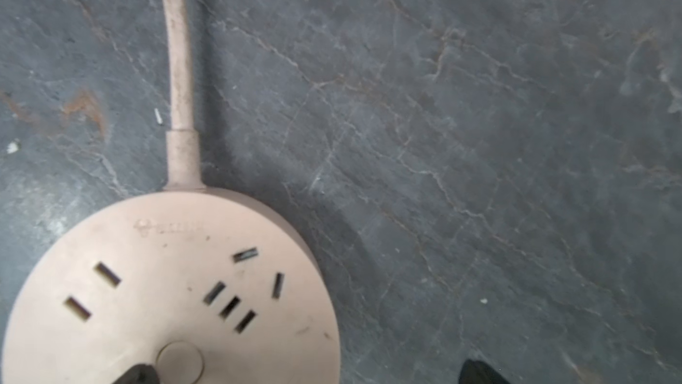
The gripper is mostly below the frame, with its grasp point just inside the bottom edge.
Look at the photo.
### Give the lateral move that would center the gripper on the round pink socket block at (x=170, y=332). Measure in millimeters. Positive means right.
-42

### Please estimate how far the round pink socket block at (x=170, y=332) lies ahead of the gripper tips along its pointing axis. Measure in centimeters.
1.1

